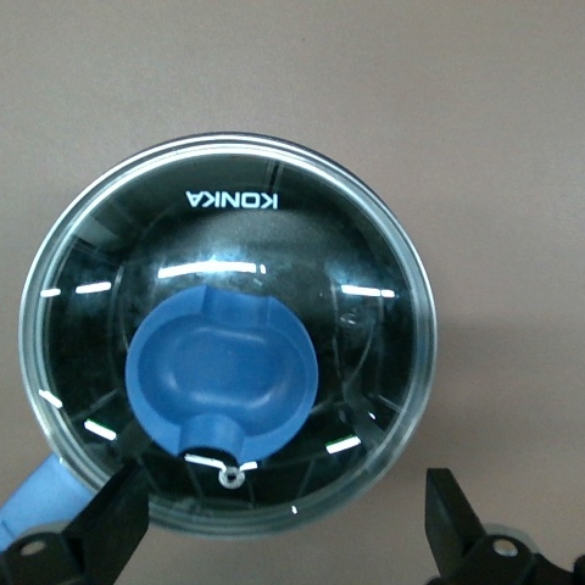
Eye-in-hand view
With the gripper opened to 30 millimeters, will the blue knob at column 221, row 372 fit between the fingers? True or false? false
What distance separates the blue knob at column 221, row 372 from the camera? 160 millimeters
